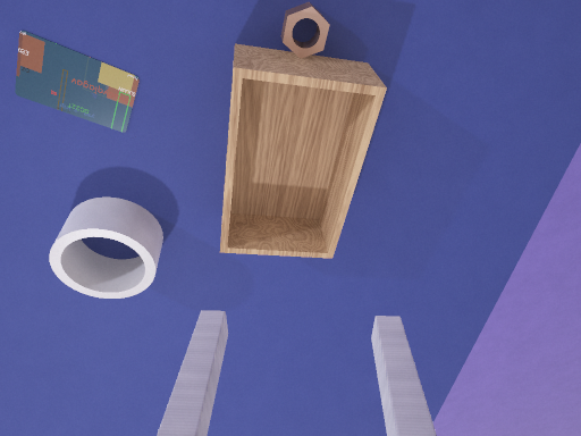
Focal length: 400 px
### Checking: how far is the card at [74, 82] from the bin at [294, 150] in m?
0.190 m.

### What distance separates the nut at [311, 43] from the spot at [503, 76] in m?
0.177 m.

### If you measured straight from the spot at [575, 214] to the spot at [39, 91] with a ruler, what would you get in m?
1.594 m.

### Of the spot at [575, 214] and the spot at [503, 76], which sits deeper in the scene?
The spot at [575, 214].

### Tell me how far into the scene the nut at [311, 43] sits, measured from the camera. Answer in m.
0.306 m.

### So which is further, the bin at [294, 150] or the card at [74, 82]?
The bin.

### What depth would a depth sensor at the camera report for the spot at [39, 91] in m?
0.318 m.

### distance camera the spot at [570, 318]
Answer in m.
1.784 m.

